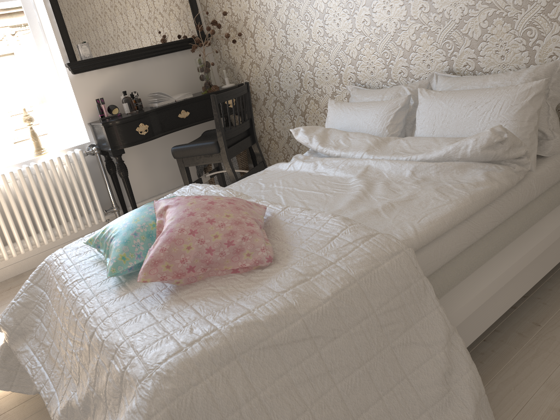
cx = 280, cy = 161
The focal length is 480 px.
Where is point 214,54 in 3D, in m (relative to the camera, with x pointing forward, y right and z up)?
(3.89, -0.53, 0.86)

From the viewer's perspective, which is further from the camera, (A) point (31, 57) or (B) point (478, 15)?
(A) point (31, 57)

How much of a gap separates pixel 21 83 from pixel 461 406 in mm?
3029

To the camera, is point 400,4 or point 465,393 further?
point 400,4

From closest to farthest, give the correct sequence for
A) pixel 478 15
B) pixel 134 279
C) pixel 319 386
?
pixel 319 386 < pixel 134 279 < pixel 478 15

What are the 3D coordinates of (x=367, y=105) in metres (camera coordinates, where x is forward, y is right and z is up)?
(2.32, 0.42, 0.27)

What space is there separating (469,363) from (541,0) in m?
1.39

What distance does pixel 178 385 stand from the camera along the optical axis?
0.92 metres

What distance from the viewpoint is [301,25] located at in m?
2.95

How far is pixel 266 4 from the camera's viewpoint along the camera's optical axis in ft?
10.3

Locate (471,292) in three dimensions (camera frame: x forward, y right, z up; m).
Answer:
(1.34, 0.53, -0.36)

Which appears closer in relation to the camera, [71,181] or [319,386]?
[319,386]

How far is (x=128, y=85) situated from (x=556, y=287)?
9.63 ft

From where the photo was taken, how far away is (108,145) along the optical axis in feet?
10.3

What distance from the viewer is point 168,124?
131 inches

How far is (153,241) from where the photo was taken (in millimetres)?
1457

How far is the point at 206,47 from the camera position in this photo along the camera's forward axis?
3863mm

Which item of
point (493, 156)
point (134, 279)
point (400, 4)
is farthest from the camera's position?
point (400, 4)

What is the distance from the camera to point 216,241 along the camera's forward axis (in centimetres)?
128

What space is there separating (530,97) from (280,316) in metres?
1.23

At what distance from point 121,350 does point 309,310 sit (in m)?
0.42

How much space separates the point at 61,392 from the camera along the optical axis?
136 centimetres

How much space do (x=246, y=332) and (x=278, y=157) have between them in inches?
104
